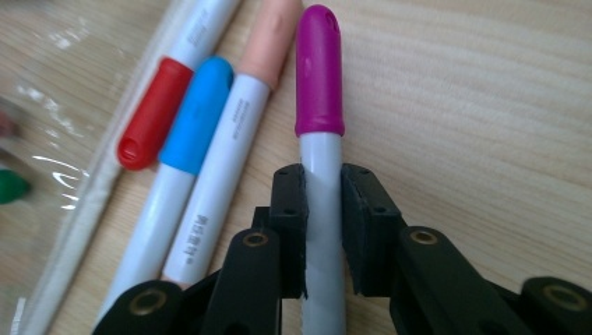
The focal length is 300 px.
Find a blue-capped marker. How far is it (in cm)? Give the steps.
Location: (183, 150)
Edges: (152, 185), (186, 198)
Apparent size = √((186 - 152)² + (198 - 185)²) = 36 px
Physical size ≈ 1.4 cm
Depth = focal length · physical size / apparent size = 300 · 1.4 / 36 = 11.7 cm
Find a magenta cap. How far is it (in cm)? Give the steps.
Location: (319, 108)
Edges: (296, 71), (339, 70)
Apparent size = √((339 - 296)² + (71 - 70)²) = 43 px
Physical size ≈ 1.3 cm
Depth = focal length · physical size / apparent size = 300 · 1.3 / 43 = 9.1 cm
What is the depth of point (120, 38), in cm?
14.4
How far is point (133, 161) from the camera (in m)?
0.120
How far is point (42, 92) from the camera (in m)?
0.146
